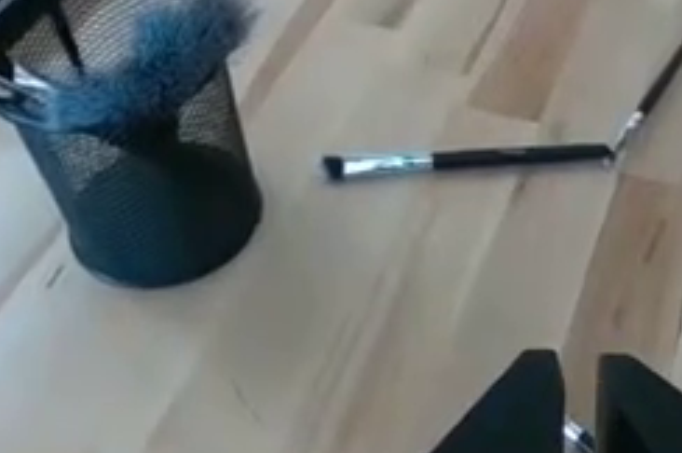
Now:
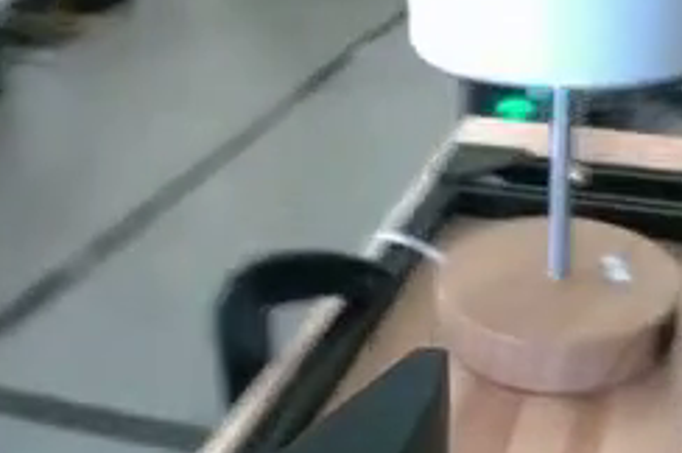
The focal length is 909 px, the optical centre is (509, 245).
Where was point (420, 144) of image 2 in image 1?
out of view
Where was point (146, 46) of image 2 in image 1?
out of view
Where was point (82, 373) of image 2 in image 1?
out of view
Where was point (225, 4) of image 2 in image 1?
out of view
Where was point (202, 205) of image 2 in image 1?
out of view
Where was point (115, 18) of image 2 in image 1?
out of view
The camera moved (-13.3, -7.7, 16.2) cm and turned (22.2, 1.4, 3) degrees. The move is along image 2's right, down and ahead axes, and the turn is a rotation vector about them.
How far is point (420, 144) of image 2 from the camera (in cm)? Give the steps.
Match in image 1: out of view, so can't triangulate
Depth by eye ≈ 294.9 cm
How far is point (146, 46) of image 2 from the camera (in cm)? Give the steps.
Match in image 1: out of view, so can't triangulate
Depth by eye ≈ 390.8 cm
